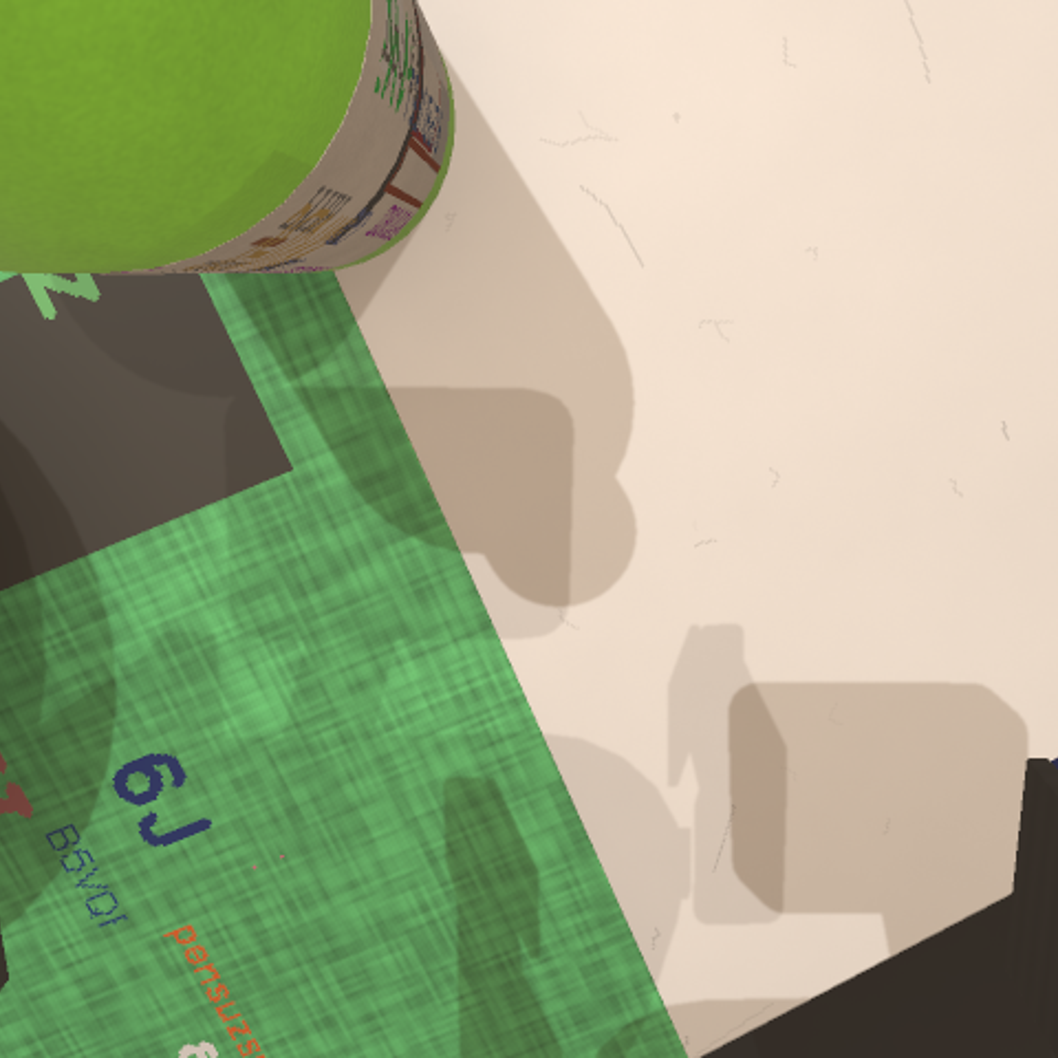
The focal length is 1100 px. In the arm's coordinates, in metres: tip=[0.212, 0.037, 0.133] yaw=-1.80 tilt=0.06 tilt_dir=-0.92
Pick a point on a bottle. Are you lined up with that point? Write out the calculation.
Bottle: pixel (162, 133)
Going straight down, the gripper lands at: (526, 518)
Gap right in the image ≈ -0.026 m
Gap up in the image ≈ 0.064 m
Image right, in the arm's axes = (cos(yaw), sin(yaw)) = (cos(-1.80), sin(-1.80)) = (-0.227, -0.974)
Image up, in the arm's axes = (-sin(yaw), cos(yaw)) = (0.974, -0.227)
Move = gap right × image right + gap up × image up = -0.026 × (-0.227, -0.974) + 0.064 × (0.974, -0.227) = (0.068, 0.011) m
New position = tip + move = (0.212, 0.037) + (0.068, 0.011) = (0.280, 0.048) m
Distance to move = √(0.068² + 0.011²) = 0.069 m
Lined up (within 0.02 m)? 0.069 ≥ 0.02, so no
